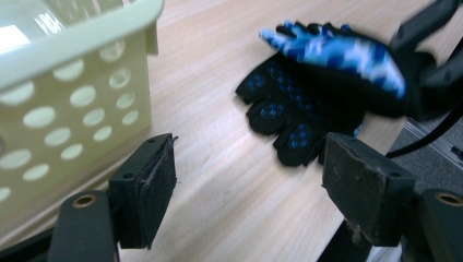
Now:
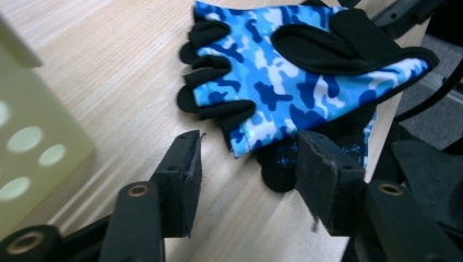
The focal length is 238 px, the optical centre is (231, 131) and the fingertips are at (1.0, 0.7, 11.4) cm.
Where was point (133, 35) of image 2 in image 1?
[191, 48]
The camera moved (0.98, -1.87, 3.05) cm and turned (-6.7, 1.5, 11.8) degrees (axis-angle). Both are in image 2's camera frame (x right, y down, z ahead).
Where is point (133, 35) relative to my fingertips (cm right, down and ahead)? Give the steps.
Match in image 1: (191, 48)
Lens distortion: small
Without the rotation = (191, 48) rotated by (6.7, -1.5, -11.8) degrees = (163, 26)
Disparity in x = 163 - 133 = 30 px
Pixels from centre = 163 - 231 = -68 px
Depth = (focal length · move right - pixels from centre · move ahead) / disparity = (238 · 0.98 - (-68) · 3.05) / 30 = (233.24 - (-207.4)) / 30 = 440.64 / 30 = 14.7 cm
Right of the camera = (x - centre x) · depth / focal length = (133 - 231) · 14.7 / 238 = -6.1 cm
Down from the camera = (y - centre y) · depth / focal length = (35 - 131) · 14.7 / 238 = -5.9 cm
From the fingertips = (right, down, depth) - fingertips = (-6.1, -5.9, 14.7) - (1.0, 0.7, 11.4) = (-7.1, -6.6, 3.3) cm
Is that point where the fingertips would close? no
